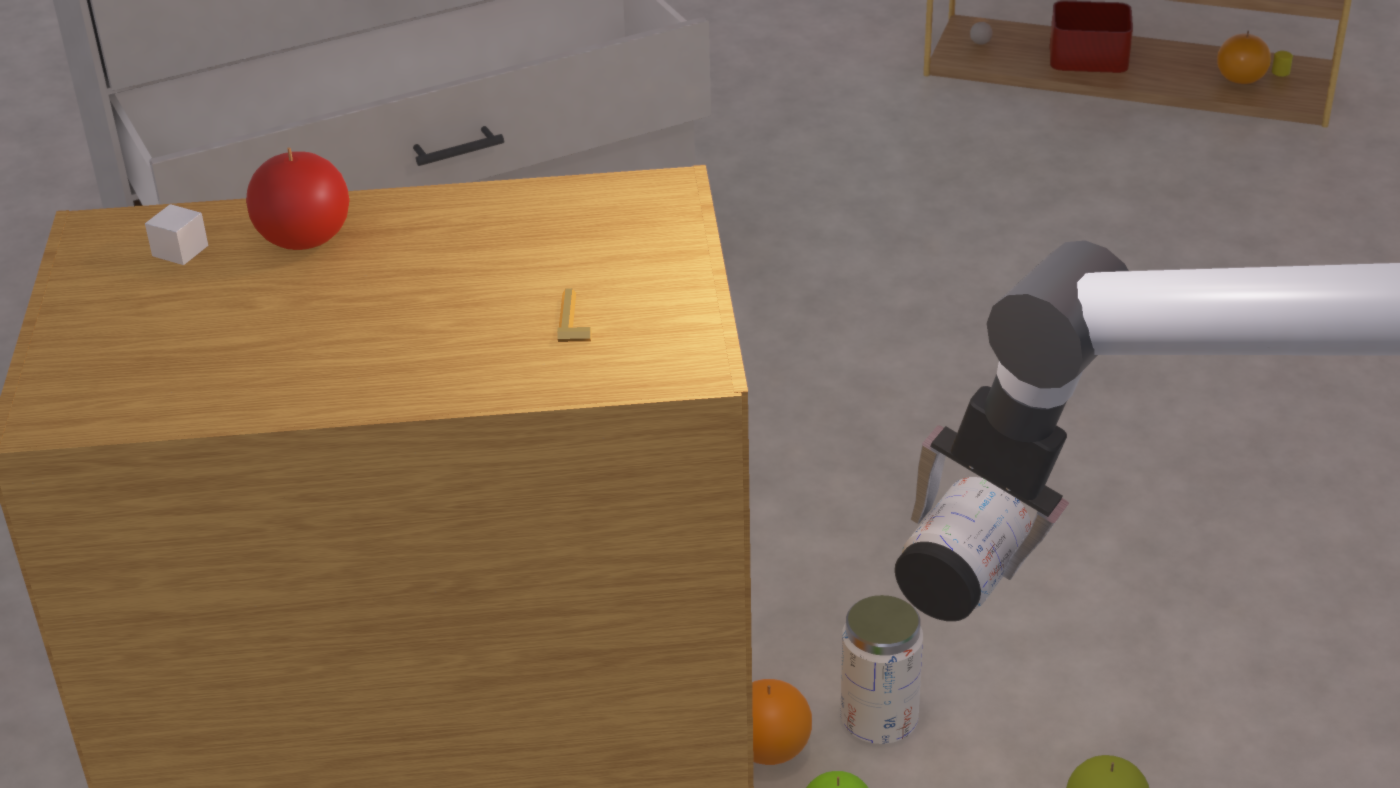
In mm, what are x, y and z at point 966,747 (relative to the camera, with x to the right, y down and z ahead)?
(262, 347, 1977)

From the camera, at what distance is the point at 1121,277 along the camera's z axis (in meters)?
1.416

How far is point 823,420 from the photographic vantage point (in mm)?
2397

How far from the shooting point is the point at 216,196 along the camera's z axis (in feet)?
7.100

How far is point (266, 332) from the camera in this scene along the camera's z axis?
4.639 feet

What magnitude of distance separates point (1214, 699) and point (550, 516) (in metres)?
0.912

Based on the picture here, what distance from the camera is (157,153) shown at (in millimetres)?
2347

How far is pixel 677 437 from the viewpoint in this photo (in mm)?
1358

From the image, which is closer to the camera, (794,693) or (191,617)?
(191,617)

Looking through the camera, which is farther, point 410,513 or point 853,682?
point 853,682

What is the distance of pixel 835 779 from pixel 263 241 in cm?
74.5

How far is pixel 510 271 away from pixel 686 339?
15.7cm

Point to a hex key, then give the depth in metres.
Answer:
(568, 320), 1.401 metres

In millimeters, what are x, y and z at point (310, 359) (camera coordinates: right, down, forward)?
(-268, -24, 1387)

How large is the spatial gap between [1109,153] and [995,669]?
1061mm

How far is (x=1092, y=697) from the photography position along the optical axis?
2.027 metres

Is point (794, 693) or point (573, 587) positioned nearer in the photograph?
point (573, 587)

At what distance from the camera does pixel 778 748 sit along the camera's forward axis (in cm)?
192.3
